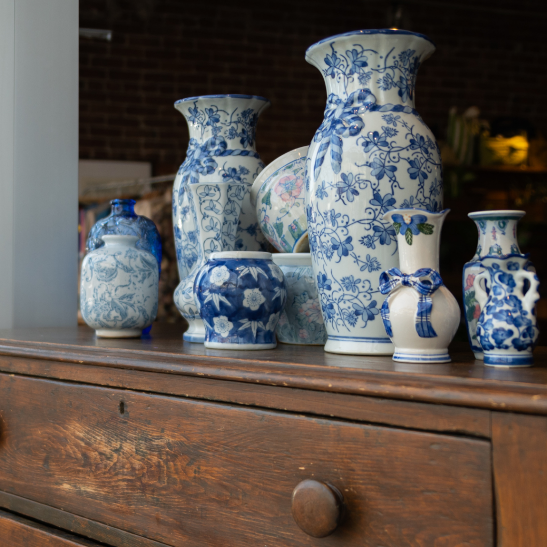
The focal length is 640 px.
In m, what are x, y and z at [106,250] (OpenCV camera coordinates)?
(-0.30, -0.04, 1.15)

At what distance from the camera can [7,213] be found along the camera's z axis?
1.43m

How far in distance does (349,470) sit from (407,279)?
0.75ft

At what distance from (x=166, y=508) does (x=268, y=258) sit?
0.37 m

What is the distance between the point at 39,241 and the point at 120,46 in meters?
3.17

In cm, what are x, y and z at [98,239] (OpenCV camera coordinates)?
(-36, -7, 132)

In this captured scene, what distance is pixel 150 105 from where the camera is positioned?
4.29m

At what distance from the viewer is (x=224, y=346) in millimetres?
915

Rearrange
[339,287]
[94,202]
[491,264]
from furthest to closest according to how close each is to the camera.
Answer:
[94,202]
[339,287]
[491,264]

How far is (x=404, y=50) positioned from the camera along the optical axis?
0.89 metres

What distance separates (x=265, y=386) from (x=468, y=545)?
0.27m

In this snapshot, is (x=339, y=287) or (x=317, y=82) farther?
(x=317, y=82)

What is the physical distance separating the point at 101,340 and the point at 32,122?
636 millimetres

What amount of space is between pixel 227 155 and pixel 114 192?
3.21 meters

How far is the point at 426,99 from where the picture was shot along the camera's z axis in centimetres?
454

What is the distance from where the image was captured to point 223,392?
30.4 inches

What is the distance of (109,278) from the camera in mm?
1123

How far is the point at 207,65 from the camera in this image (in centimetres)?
434

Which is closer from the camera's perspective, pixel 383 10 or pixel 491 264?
pixel 491 264

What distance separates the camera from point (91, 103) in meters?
4.21

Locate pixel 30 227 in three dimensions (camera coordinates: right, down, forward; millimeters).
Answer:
(-546, -104, 1445)

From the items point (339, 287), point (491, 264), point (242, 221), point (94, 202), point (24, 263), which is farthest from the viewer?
point (94, 202)

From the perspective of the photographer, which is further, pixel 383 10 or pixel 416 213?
pixel 383 10
